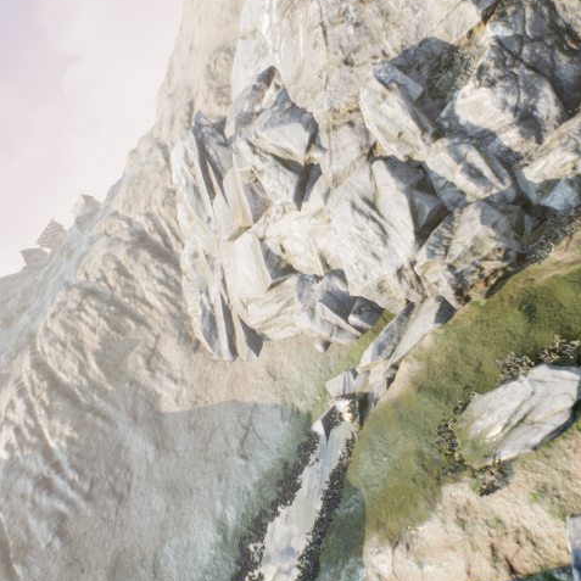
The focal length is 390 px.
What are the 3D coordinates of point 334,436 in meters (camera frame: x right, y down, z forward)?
(2.01, 6.86, 17.93)

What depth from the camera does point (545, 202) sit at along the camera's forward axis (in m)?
14.3

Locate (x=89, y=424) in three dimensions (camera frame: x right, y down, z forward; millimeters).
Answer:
(-16592, 11068, 30680)

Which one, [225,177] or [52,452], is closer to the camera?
[225,177]

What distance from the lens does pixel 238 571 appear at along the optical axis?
1746cm

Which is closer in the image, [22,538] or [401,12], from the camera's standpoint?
[401,12]

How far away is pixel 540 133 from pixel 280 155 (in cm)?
1202

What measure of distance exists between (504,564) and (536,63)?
53.3ft

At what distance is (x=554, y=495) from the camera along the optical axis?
29.3 feet

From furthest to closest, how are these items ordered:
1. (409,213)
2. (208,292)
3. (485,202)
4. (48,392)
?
(48,392) > (208,292) > (409,213) > (485,202)

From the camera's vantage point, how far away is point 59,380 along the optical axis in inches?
1461

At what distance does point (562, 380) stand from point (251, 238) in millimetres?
18475

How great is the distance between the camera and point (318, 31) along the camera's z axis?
65.1 feet

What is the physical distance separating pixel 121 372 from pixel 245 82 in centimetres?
2559

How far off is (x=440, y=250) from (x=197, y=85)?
137ft

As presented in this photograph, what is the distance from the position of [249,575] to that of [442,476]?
35.8 feet

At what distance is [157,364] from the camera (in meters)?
31.2

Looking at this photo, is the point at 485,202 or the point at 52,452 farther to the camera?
the point at 52,452

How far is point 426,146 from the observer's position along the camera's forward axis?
1712 cm

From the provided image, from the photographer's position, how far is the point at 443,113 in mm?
16884

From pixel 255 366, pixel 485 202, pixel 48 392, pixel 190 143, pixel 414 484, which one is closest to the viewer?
pixel 414 484

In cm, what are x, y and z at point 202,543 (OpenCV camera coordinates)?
(-478, 1375, 2012)

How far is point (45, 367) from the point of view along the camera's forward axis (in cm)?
3995
